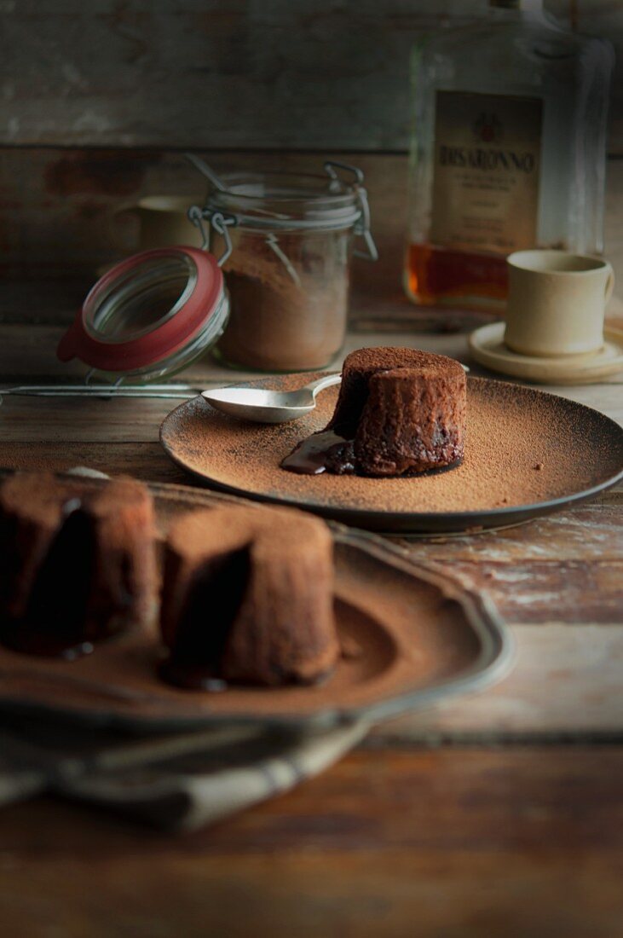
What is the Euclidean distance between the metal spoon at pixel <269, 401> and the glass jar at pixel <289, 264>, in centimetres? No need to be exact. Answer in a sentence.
My estimate is 13 centimetres.
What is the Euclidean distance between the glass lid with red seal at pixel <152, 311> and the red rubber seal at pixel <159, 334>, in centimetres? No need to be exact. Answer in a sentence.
My estimate is 9 centimetres.
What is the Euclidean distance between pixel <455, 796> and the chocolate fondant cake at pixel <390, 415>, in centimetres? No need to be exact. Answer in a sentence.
My estimate is 28 centimetres.
